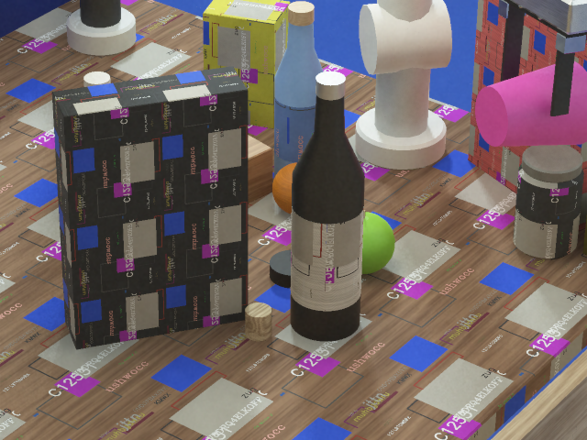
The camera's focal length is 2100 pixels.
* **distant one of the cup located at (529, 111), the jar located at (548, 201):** The jar.
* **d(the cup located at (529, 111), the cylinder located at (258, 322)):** 0.40 metres.
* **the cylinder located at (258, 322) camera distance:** 2.24 metres.
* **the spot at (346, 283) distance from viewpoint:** 2.23 metres.
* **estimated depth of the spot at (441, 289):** 2.35 metres.
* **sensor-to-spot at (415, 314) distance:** 2.30 metres.
